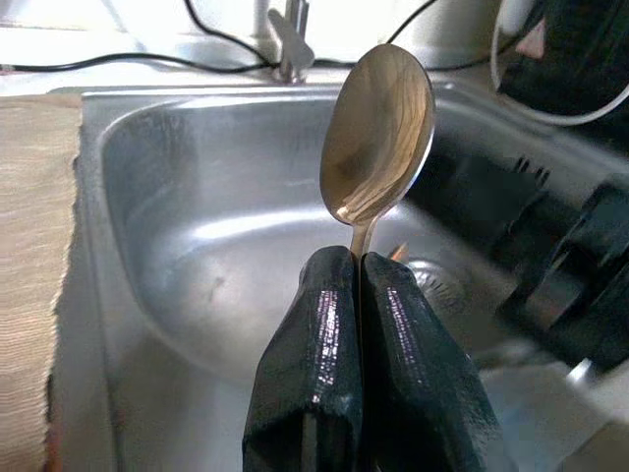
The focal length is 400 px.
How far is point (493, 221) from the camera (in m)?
0.539
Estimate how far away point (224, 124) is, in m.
0.439
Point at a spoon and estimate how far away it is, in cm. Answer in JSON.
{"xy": [378, 138], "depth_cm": 12.3}
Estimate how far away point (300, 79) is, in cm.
49.6
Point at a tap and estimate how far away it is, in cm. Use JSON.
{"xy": [298, 56], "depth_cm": 44.7}
